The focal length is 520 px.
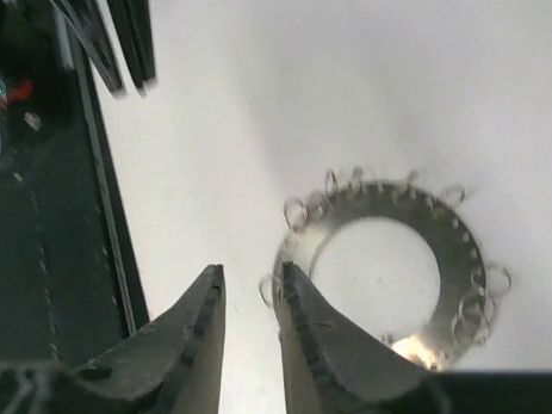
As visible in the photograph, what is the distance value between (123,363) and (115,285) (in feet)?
1.176

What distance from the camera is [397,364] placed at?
8.0 cm

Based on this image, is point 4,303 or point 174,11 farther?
point 174,11

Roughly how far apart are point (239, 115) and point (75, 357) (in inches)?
9.33

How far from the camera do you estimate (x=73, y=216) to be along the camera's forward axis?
17.74 inches

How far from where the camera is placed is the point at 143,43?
16.5 centimetres

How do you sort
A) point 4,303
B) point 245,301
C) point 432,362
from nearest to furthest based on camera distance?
point 432,362, point 245,301, point 4,303

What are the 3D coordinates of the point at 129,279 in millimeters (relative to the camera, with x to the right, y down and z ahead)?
(-120, 59, 414)

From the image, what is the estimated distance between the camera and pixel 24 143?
49.6cm

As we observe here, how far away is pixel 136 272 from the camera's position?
0.412 metres

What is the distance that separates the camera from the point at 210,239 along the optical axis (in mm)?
396

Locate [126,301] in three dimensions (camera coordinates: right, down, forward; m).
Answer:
(-0.120, 0.076, 0.409)

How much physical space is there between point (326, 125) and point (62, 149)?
25.5 centimetres

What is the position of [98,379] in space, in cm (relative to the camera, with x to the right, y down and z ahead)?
(-2.4, 2.4, 6.9)

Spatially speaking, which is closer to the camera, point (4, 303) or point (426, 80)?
point (426, 80)

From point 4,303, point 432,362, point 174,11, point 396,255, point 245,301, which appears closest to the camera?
point 432,362

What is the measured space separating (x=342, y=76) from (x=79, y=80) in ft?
0.871

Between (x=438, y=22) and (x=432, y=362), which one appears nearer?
(x=432, y=362)

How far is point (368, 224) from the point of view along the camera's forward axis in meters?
0.358

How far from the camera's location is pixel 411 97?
376 mm

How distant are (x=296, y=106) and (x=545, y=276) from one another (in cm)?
21.1

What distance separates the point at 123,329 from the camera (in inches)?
15.85
